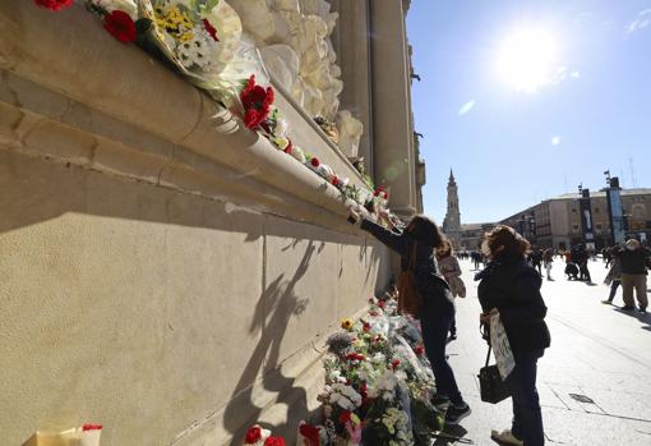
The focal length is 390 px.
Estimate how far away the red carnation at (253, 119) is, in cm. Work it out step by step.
Edges: (245, 111), (265, 119)
True size ≈ 9.8 cm
Size in the image = √((265 − 245)² + (119 − 111)²) = 22 px
Distance = focal length × true size ÷ size in the image = 390 × 9.8 ÷ 22 = 173.7 cm
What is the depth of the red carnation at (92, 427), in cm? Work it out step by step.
Edges: (81, 427), (102, 426)
True size ≈ 5.7 cm
Size in the image = √((102 − 81)² + (427 − 426)²) = 21 px
Distance = focal length × true size ÷ size in the image = 390 × 5.7 ÷ 21 = 105.9 cm
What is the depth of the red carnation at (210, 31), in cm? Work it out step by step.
Edges: (202, 19), (219, 40)
True size ≈ 9.6 cm
Size in the image = √((219 − 202)² + (40 − 19)²) = 27 px
Distance = focal length × true size ÷ size in the image = 390 × 9.6 ÷ 27 = 138.7 cm
